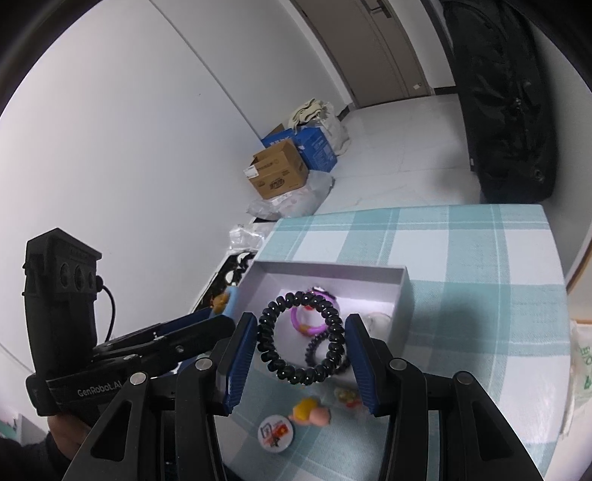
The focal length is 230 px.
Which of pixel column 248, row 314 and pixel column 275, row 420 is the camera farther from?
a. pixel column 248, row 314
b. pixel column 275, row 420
b
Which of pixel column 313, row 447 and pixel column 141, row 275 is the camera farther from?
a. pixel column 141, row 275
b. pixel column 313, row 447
a
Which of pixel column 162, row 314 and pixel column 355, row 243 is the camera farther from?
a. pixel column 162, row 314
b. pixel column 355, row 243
a
